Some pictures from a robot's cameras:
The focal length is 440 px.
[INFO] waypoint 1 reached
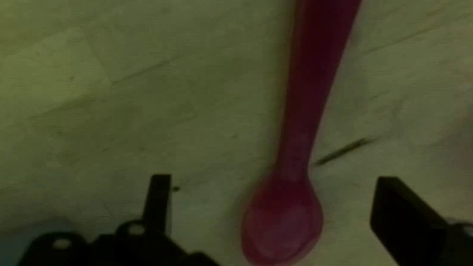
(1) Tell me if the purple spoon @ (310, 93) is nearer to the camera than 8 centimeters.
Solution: nope
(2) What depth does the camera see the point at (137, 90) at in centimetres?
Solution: 15.2 centimeters
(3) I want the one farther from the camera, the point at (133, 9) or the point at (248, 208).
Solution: the point at (248, 208)
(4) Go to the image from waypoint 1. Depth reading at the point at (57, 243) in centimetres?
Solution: 10.4 centimeters
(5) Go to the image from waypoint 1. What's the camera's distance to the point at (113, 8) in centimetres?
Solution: 13.7 centimeters
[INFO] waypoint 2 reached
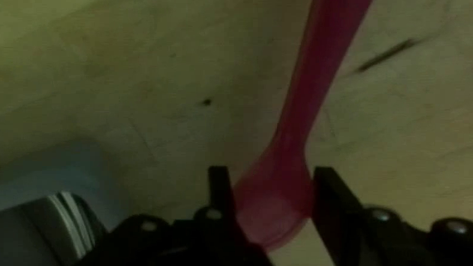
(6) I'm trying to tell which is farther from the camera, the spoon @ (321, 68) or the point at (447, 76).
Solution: the point at (447, 76)
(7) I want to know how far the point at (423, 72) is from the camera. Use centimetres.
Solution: 17.2 centimeters
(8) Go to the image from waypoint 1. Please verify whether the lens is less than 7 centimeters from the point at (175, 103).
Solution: nope
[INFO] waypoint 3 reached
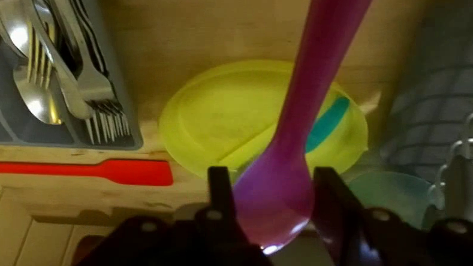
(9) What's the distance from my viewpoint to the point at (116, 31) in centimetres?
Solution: 33.8 centimeters
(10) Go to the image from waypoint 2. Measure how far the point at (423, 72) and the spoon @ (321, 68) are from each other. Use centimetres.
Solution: 5.4 centimeters
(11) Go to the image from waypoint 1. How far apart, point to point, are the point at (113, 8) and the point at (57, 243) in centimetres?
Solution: 7.5 centimeters
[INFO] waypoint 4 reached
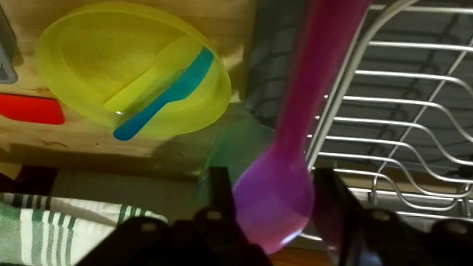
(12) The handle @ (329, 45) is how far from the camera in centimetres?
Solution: 13.1 centimeters
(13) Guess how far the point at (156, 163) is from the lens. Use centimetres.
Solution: 59.0 centimeters
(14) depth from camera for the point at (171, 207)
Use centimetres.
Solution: 62.7 centimeters
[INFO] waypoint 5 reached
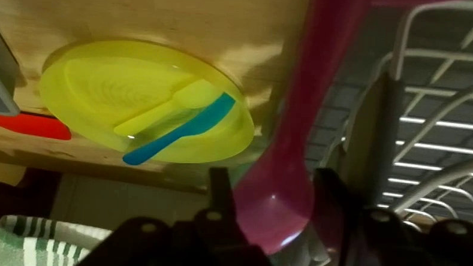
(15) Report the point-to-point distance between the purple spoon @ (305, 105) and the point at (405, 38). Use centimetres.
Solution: 4.9 centimeters
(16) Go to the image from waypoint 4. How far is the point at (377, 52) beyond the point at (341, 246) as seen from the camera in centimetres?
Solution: 17.4 centimeters
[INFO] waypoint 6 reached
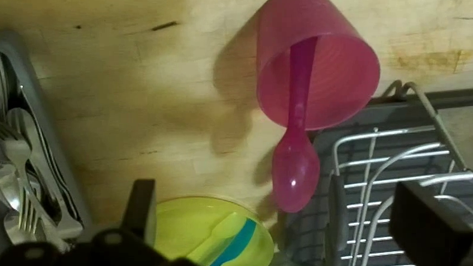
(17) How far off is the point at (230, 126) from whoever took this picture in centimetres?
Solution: 41.7 centimeters
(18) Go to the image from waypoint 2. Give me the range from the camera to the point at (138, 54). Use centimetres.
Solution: 15.5 centimeters
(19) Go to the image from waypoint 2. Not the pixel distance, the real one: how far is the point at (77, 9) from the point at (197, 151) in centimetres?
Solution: 7.2 centimeters
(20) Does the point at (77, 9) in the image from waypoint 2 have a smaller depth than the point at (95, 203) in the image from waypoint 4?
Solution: yep
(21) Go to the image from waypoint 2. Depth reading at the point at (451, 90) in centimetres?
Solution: 17.8 centimeters
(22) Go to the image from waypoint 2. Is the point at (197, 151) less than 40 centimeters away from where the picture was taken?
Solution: yep
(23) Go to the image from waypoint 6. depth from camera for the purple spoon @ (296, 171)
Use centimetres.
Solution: 27.8 centimeters
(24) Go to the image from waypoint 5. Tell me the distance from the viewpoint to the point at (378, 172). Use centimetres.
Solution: 15.4 centimeters
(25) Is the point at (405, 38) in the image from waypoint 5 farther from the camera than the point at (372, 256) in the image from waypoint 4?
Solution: yep
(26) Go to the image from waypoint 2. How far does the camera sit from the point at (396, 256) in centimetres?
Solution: 10.3 centimeters
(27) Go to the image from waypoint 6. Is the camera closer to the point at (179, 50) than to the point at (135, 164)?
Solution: yep
